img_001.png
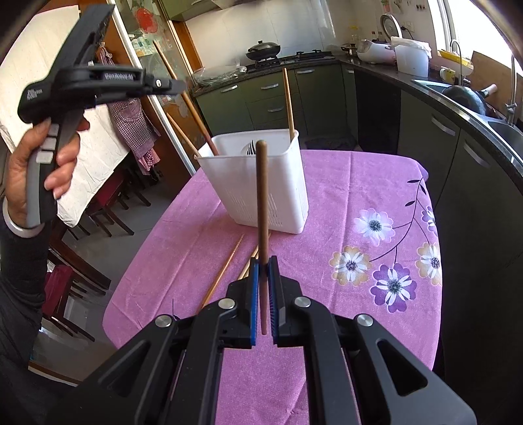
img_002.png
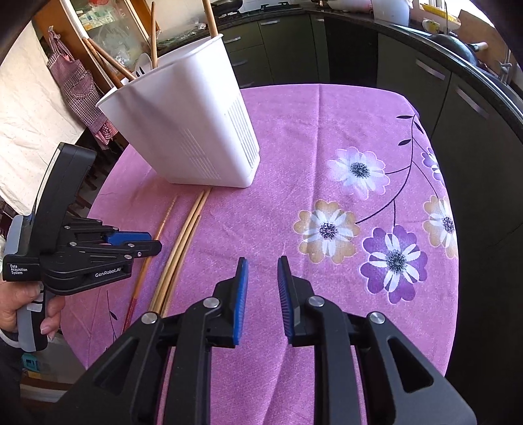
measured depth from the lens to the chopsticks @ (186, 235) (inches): 8.3
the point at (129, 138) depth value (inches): 7.0
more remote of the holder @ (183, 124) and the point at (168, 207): point at (168, 207)
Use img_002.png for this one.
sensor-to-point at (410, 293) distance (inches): 5.1
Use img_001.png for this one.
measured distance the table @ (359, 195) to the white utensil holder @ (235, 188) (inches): 8.9
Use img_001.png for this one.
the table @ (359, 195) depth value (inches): 13.3
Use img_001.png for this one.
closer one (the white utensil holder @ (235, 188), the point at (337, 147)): white utensil holder @ (235, 188)
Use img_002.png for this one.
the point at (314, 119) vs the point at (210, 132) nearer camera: point at (210, 132)
